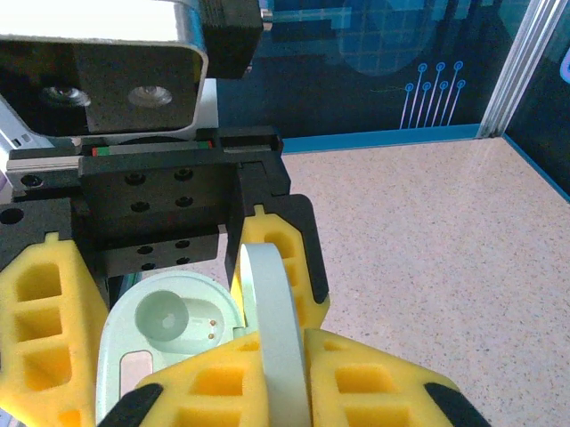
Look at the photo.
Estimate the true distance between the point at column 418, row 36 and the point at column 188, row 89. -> 0.701 m
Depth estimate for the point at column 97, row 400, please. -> 0.090 m
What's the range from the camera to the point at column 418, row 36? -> 0.650 m
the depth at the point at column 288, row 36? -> 0.628 m
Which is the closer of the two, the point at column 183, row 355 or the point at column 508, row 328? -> The point at column 183, row 355
